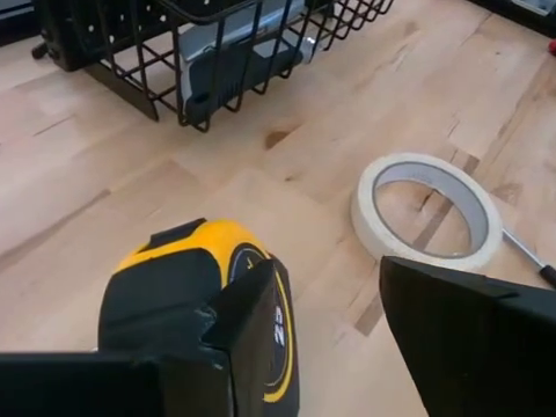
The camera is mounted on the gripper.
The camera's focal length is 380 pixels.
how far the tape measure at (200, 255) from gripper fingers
4.9cm.
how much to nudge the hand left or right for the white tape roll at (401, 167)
Right 6.7cm.
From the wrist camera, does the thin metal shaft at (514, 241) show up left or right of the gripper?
Right.
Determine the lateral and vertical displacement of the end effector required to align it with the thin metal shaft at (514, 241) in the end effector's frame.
Right 14.7cm, down 5.6cm.
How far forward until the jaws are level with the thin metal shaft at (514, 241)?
14.9cm.
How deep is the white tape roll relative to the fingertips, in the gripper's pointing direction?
17.3cm.
